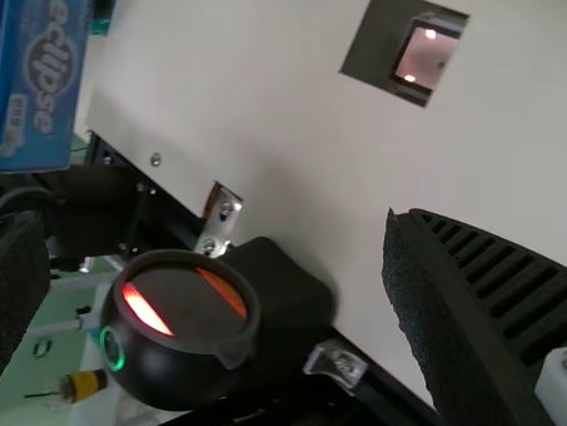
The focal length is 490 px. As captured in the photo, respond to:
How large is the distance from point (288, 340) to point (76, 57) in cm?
21.9

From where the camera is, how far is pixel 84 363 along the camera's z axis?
1.392 m

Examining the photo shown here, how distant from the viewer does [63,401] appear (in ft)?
4.095

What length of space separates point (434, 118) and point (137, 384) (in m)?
0.235

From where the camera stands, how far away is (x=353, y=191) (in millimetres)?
346

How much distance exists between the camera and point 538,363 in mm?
71

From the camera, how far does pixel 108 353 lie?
27.7 cm

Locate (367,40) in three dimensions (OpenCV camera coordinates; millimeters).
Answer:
(57, -118, 336)

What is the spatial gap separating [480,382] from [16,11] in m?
0.171

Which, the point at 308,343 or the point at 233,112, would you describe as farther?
the point at 233,112

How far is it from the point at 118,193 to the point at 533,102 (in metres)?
0.383

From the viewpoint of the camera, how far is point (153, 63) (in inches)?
18.83

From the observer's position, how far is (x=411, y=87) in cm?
31.9

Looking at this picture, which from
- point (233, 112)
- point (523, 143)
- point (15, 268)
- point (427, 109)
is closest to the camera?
point (15, 268)

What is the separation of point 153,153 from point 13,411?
1.234 metres

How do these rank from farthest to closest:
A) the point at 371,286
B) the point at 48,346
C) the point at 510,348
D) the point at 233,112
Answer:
the point at 48,346
the point at 233,112
the point at 371,286
the point at 510,348

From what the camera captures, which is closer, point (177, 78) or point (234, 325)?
point (234, 325)

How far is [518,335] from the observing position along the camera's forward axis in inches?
3.04

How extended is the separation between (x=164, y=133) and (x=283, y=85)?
0.485 ft

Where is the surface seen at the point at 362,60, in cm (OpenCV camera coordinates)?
(5.4, -10.5, 33.9)

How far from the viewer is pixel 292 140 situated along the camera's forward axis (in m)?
0.377

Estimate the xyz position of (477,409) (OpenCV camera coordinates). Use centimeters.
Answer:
(2.8, 2.8, 7.3)
